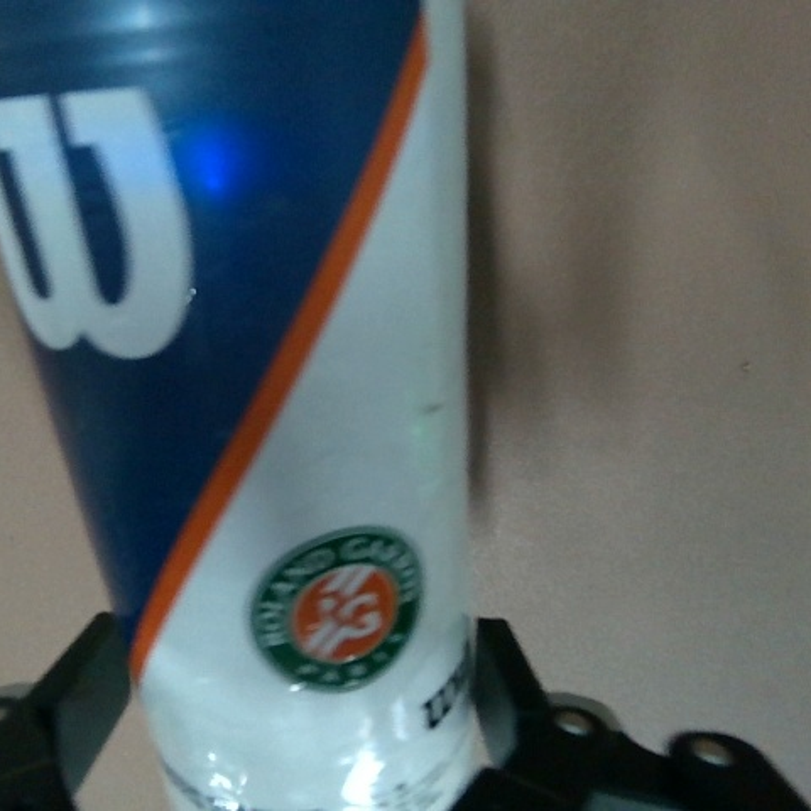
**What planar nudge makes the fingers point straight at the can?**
0.1 inches left, 3.7 inches up

